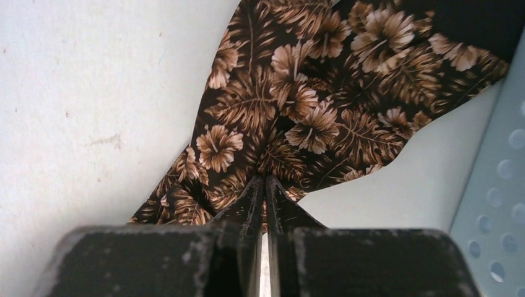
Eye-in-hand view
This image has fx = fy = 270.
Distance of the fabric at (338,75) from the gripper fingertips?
The fabric at (338,75) lies roughly 68 mm from the fingertips.
